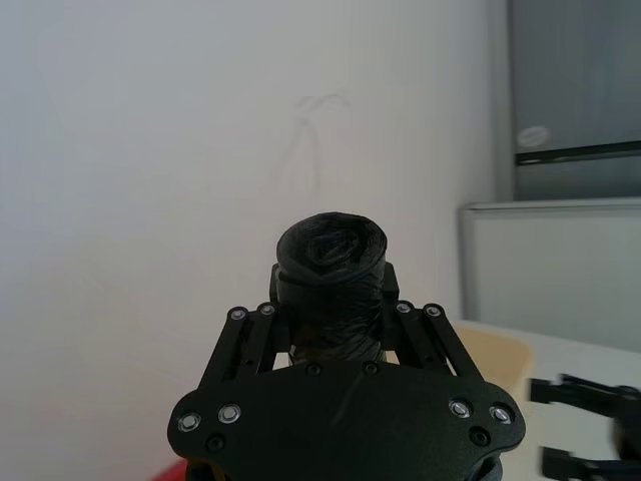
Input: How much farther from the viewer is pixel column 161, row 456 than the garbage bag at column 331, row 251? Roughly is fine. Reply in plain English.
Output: My estimate is 23 cm.
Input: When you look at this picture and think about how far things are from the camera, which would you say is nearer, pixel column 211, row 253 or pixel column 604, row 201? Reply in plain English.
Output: Pixel column 211, row 253 is in front.
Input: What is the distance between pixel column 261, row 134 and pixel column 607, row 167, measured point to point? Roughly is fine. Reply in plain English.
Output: Estimated: 75 cm.
